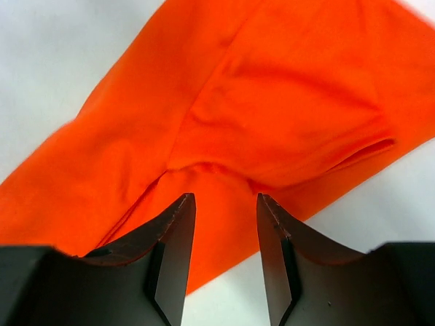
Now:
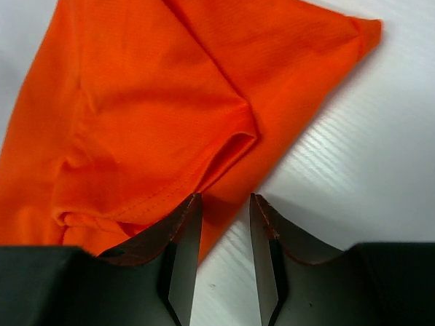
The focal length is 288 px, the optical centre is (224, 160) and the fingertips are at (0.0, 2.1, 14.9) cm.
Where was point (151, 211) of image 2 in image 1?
[284, 177]
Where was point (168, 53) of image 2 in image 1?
[343, 52]
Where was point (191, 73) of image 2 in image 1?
[353, 75]
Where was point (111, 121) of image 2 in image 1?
[250, 87]
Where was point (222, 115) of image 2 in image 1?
[359, 116]
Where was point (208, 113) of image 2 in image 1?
[345, 110]
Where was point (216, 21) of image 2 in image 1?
[391, 40]
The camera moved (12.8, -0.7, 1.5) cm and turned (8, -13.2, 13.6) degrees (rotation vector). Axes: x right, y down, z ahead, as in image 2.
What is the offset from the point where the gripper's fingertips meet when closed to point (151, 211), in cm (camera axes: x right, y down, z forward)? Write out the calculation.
Same point in image 1: (284, 177)
Lens distortion: small
With the camera's turn undone = (284, 177) rotated by (-8, 13.2, -13.6) degrees = (367, 196)
Disparity in x = 367 - 151 = 216 px
Pixels from centre = 367 - 224 = 143 px
Depth = (focal length * move right - pixels from centre * move ahead) / disparity = (288 * 12.8 - 143 * 1.5) / 216 = (3686.4 - 214.5) / 216 = 3471.9 / 216 = 16.1 cm
Right of the camera = (x - centre x) * depth / focal length = (151 - 224) * 16.1 / 288 = -4.1 cm
Down from the camera = (y - centre y) * depth / focal length = (211 - 160) * 16.1 / 288 = 2.9 cm
Offset = (right, down, depth) - fingertips = (-4.1, 2.9, 16.1) - (0.0, 2.1, 14.9) = (-4.1, 0.8, 1.2) cm
Between the fingers? maybe
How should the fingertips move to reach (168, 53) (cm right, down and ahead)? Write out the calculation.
Same point in image 1: (343, 52)
Lens distortion: small
With the camera's turn undone = (343, 52) rotated by (-8, 13.2, -13.6) degrees = (393, 51)
Disparity in x = 393 - 168 = 225 px
Pixels from centre = 393 - 224 = 169 px
Depth = (focal length * move right - pixels from centre * move ahead) / disparity = (288 * 12.8 - 169 * 1.5) / 225 = (3686.4 - 253.5) / 225 = 3432.9 / 225 = 15.3 cm
Right of the camera = (x - centre x) * depth / focal length = (168 - 224) * 15.3 / 288 = -3.0 cm
Down from the camera = (y - centre y) * depth / focal length = (53 - 160) * 15.3 / 288 = -5.7 cm
Offset = (right, down, depth) - fingertips = (-3.0, -5.7, 15.3) - (0.0, 2.1, 14.9) = (-3.0, -7.8, 0.4) cm
Between the fingers? no
